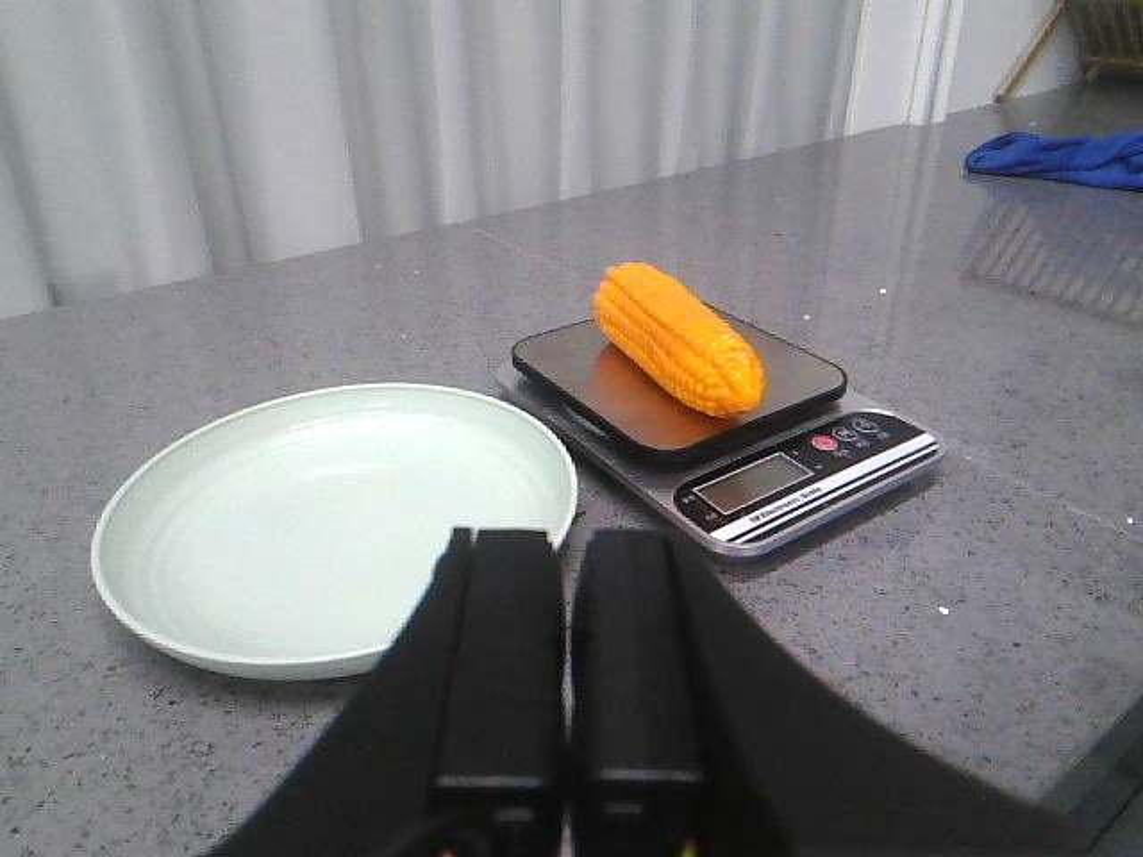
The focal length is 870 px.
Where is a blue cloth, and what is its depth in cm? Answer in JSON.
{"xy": [1065, 158], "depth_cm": 93.0}
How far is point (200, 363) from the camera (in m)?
0.559
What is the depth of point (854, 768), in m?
0.068
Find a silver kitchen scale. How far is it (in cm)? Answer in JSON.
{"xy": [767, 481], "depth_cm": 39.8}
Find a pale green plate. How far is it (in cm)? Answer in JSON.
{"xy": [215, 520], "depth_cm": 39.9}
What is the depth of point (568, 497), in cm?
38.1
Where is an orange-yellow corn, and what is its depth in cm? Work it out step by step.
Pixel: (675, 336)
Opposite edges: (649, 378), (709, 307)
Apparent size = √((709 - 649)² + (378 - 307)²) = 93 px
True size ≈ 4.7 cm
Distance = focal length × true size / apparent size = 870 × 4.7 / 93 = 44.0 cm
